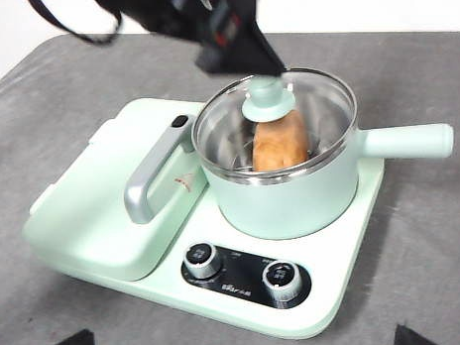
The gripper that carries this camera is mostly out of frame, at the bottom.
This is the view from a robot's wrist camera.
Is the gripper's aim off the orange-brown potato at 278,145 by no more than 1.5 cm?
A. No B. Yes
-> A.
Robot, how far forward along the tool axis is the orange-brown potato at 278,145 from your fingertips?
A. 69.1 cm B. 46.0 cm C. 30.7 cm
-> C.
